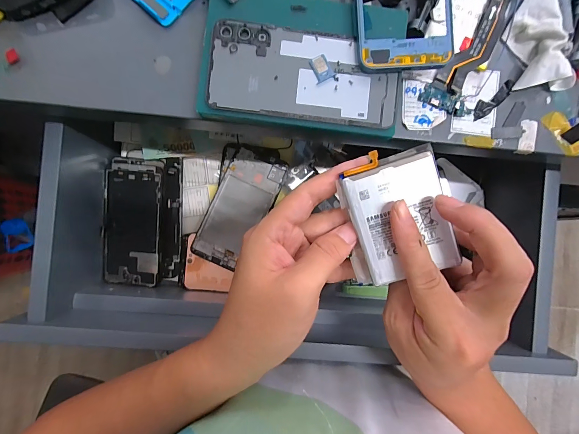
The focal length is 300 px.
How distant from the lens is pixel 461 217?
17.8 cm

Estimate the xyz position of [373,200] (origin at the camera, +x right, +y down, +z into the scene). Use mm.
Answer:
(58, -11, 210)

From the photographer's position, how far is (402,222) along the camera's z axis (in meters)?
0.195

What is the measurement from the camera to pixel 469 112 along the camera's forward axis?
0.273 meters

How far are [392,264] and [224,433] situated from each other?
0.167 m

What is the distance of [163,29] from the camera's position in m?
0.261

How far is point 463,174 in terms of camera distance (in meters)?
0.421

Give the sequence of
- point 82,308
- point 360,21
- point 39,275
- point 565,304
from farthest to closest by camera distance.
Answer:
point 565,304 → point 82,308 → point 39,275 → point 360,21

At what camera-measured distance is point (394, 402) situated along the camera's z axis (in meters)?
0.266

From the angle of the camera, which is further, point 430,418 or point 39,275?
point 39,275

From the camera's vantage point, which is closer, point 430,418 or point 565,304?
point 430,418

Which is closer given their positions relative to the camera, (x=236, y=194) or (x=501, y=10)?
(x=501, y=10)

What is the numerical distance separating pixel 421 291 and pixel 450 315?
0.023 m

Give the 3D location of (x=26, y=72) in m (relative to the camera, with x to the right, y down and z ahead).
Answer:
(-0.221, -0.121, 0.255)

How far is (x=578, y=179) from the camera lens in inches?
39.57

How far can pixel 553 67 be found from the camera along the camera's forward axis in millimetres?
261

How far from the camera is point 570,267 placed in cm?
102.8

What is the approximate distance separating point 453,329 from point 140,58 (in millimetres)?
317

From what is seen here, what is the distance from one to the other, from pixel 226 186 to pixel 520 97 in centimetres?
32.0

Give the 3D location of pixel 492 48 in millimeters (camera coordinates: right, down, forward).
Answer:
(180, -149, 268)

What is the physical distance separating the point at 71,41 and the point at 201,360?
0.918 ft

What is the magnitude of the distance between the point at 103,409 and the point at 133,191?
23.7cm

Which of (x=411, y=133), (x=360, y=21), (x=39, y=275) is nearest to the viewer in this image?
(x=360, y=21)
